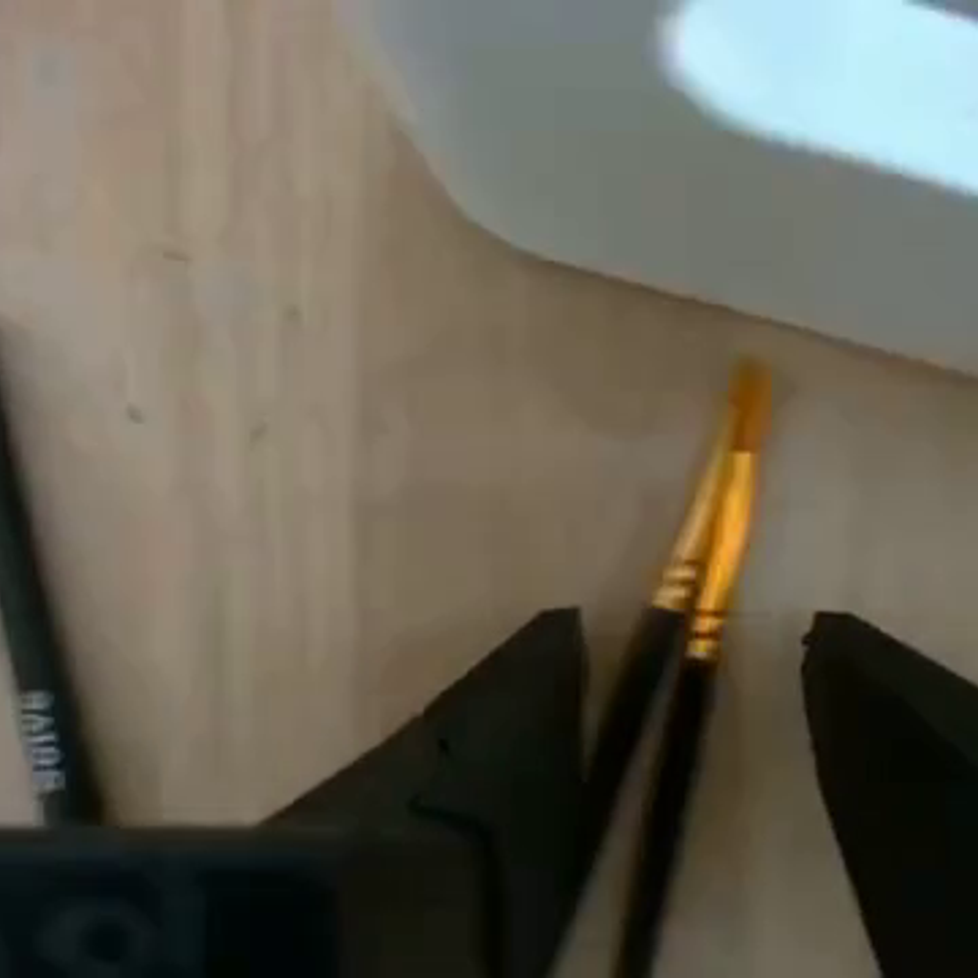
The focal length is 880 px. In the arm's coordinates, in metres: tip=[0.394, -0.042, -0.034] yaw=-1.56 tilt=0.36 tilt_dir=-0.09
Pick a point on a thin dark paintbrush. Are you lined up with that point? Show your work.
Thin dark paintbrush: pixel (69, 800)
Spot straight below the gripper: (693, 644)
Offset right in the picture ≈ -0.074 m
Offset up in the picture ≈ -0.018 m
Picture right, in the arm's axes = (cos(yaw), sin(yaw)) = (cos(-1.56), sin(-1.56)) = (0.011, -1.000)
Picture up, in the arm's axes = (-sin(yaw), cos(yaw)) = (1.000, 0.011)
Move = offset right × picture right + offset up × picture up = -0.074 × (0.011, -1.000) + (-0.018) × (1.000, 0.011) = (-0.019, 0.074) m
Goal = tip + move = (0.394, -0.042) + (-0.019, 0.074) = (0.375, 0.032) m
Length of the move = √((-0.019)² + 0.074²) = 0.076 m
Lined up (within 0.02 m)? 0.076 ≥ 0.02, so no
